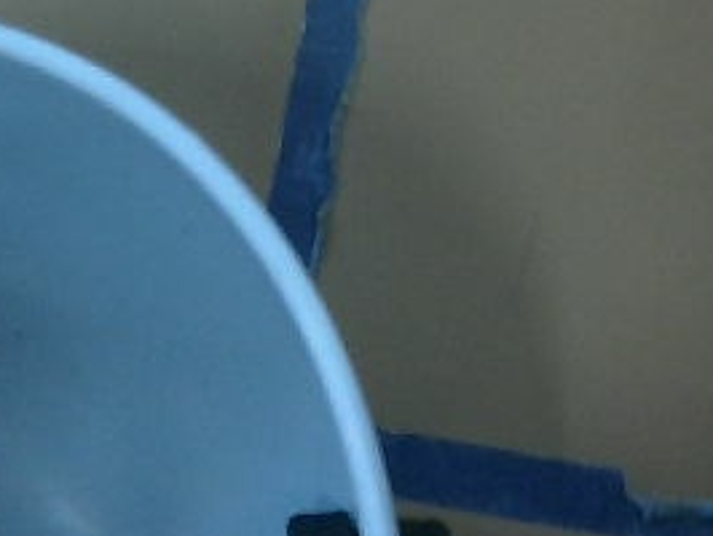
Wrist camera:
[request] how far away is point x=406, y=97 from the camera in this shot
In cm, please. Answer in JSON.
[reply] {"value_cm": 18.1}
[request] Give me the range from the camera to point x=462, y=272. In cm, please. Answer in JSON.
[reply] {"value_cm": 18.3}
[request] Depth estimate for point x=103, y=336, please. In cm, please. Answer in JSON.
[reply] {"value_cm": 17.8}
